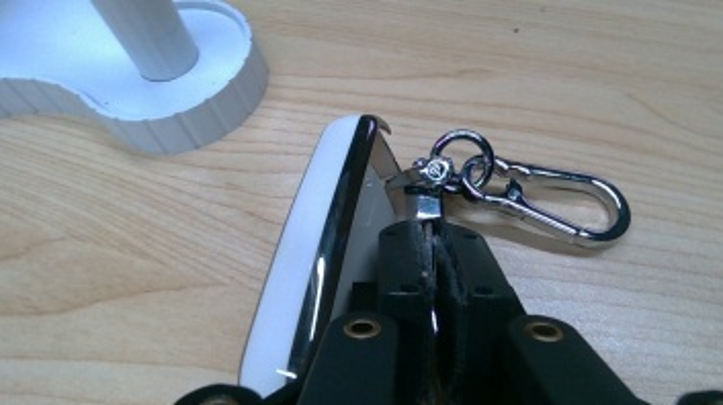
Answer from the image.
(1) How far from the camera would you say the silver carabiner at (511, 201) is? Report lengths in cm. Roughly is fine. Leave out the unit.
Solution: 12
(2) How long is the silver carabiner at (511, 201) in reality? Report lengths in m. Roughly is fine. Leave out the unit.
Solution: 0.05
